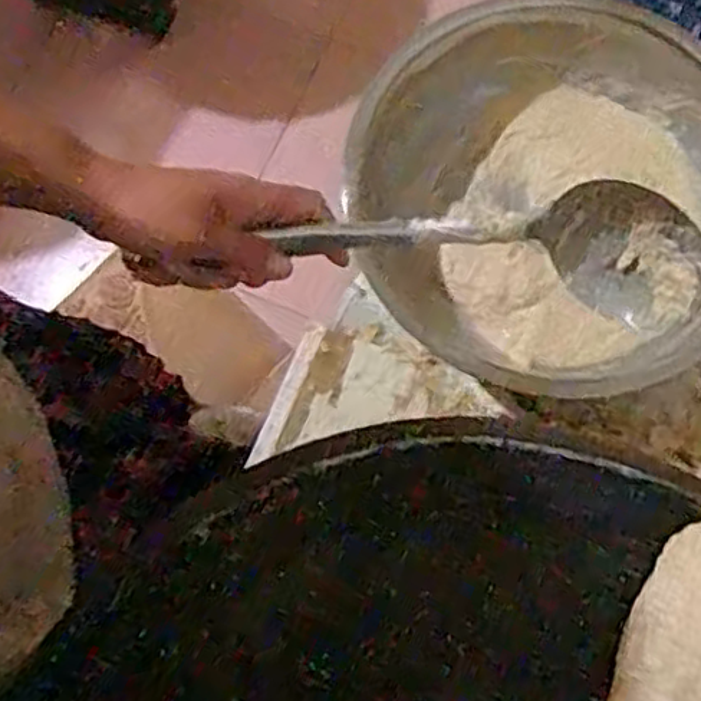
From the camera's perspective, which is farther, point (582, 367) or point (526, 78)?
point (526, 78)

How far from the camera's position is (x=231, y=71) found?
1729 mm

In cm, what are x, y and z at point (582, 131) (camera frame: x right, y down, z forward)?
(24.1, -22.6, 84.3)

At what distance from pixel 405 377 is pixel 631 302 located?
30.8 cm

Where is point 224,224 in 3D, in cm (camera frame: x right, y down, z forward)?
(-7.3, -7.4, 50.2)

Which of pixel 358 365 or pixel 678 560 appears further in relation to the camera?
pixel 358 365

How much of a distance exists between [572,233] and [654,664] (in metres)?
0.253

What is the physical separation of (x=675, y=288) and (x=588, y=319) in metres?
0.254

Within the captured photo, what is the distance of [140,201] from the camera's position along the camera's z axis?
48.7 cm

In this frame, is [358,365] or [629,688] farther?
[358,365]

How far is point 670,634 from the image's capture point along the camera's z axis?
0.446 metres

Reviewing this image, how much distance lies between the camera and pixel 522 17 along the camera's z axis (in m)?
0.779

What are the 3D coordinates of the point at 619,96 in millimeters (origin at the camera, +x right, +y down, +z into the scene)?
(275, -257, 822)

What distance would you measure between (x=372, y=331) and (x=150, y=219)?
367 mm

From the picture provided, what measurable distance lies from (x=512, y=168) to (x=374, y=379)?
0.852ft

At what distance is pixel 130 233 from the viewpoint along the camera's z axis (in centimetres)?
49.6

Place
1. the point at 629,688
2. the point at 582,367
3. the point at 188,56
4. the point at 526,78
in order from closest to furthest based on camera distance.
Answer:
the point at 629,688 < the point at 582,367 < the point at 526,78 < the point at 188,56

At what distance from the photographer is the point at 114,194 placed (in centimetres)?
48.3

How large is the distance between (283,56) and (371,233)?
4.311ft

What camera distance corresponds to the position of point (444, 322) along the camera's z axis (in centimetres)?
80.4

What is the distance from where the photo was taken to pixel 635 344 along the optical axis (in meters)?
0.765

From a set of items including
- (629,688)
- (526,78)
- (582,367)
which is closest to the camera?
(629,688)

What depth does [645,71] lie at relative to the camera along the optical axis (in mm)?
788
